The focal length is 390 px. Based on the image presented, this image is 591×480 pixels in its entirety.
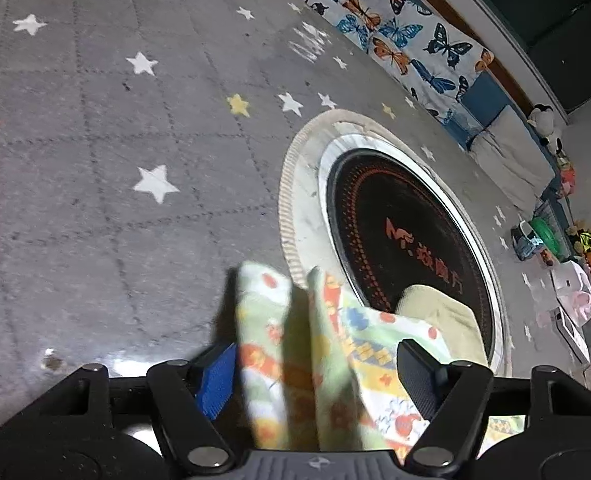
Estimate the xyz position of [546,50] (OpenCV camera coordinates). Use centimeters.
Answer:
(188.1, -148.3, 221.3)

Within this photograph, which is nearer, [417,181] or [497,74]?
[417,181]

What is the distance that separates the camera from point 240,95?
0.890ft

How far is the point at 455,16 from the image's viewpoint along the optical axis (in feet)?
6.425

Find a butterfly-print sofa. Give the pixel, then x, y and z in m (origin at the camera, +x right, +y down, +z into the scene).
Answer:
[387, 18], at (0.417, -1.060, 1.578)

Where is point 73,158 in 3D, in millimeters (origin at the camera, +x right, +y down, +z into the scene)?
(-109, -40, 163)

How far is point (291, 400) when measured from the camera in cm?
15.4

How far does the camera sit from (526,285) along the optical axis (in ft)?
1.612

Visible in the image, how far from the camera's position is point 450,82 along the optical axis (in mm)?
1733

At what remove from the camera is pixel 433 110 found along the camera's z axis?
70.71 inches

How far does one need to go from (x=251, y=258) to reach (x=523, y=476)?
0.171 meters

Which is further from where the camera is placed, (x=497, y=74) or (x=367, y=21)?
(x=497, y=74)

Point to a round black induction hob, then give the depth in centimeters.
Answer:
(402, 230), 33.1 centimeters

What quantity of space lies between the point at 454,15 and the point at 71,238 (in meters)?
2.531

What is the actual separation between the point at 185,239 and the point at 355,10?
1.741 m

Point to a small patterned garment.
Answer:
(319, 355)

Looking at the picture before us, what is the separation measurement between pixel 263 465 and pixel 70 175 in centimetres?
15.8

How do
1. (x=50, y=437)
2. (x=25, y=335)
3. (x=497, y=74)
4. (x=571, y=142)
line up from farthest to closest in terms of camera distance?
(x=571, y=142), (x=497, y=74), (x=25, y=335), (x=50, y=437)

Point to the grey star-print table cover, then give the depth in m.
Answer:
(85,147), 0.170 m

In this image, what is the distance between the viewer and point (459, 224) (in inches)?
16.84

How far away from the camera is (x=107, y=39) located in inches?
8.35
